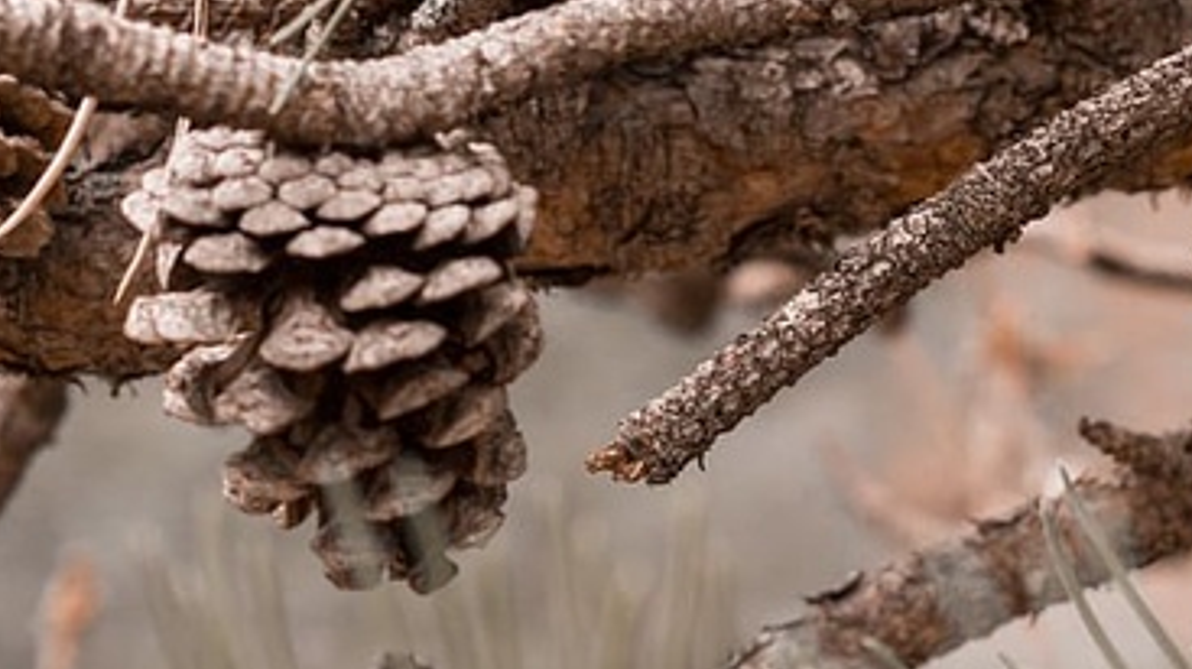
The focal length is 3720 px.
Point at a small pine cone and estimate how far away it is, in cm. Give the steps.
Location: (345, 336)
Edge pixels: (235, 131), (453, 569)
Apparent span = √((453 − 235)² + (569 − 131)²) = 489 px
Real span ≈ 7.0 cm
Depth = focal length × real span ÷ apparent span = 3720 × 7.0 ÷ 489 = 53.3 cm
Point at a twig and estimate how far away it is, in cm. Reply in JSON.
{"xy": [1011, 206], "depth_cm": 57.5}
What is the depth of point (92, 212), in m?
0.64
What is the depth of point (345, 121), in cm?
52.4
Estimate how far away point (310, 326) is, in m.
0.52
